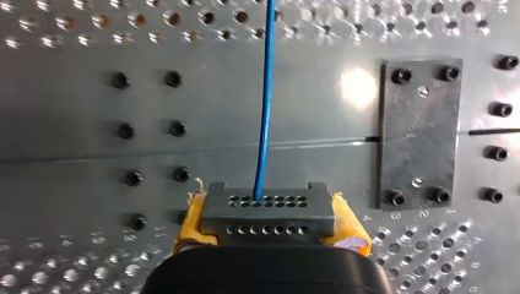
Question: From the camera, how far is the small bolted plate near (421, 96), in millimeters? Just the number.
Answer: 233

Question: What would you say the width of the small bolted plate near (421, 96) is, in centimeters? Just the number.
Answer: 4.8

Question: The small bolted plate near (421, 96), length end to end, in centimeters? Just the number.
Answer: 9.6

